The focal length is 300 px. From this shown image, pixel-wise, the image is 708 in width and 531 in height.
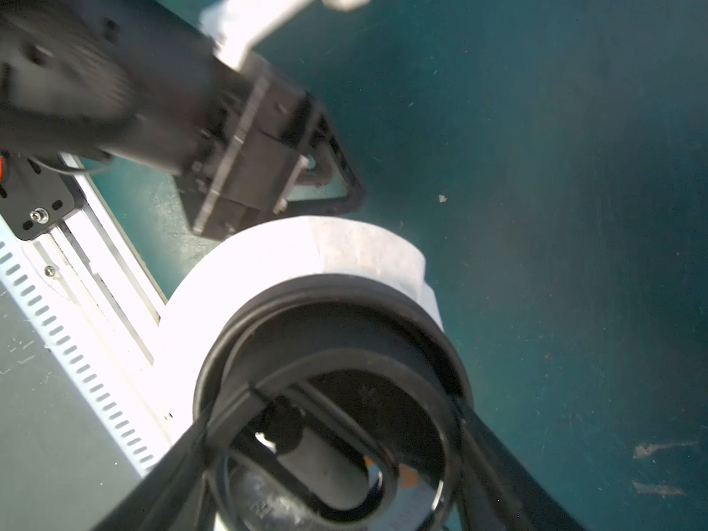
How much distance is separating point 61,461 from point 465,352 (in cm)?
43.6

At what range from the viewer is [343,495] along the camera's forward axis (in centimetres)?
8.9

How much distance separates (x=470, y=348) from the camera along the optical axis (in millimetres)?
286

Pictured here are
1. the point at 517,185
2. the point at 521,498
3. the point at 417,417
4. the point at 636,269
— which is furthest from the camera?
the point at 636,269

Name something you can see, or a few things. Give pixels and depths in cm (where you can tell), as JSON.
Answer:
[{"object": "paper", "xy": [292, 257], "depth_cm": 9.4}, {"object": "black lid", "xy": [338, 298]}]

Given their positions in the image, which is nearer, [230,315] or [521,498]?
[521,498]

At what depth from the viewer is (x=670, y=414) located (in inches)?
12.16

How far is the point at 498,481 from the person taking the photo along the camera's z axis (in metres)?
0.074

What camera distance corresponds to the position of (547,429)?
0.308 m

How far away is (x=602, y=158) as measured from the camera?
0.833ft

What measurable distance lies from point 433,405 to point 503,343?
0.235 m

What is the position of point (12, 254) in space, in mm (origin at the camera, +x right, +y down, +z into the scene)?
(-319, -9, 246)

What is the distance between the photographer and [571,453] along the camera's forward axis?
1.033ft

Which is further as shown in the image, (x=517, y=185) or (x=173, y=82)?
(x=517, y=185)

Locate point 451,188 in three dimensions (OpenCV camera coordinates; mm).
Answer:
(79, -60, 253)

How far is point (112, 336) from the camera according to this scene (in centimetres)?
26.9

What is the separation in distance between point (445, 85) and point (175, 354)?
0.248m

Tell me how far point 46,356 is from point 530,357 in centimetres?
46.7
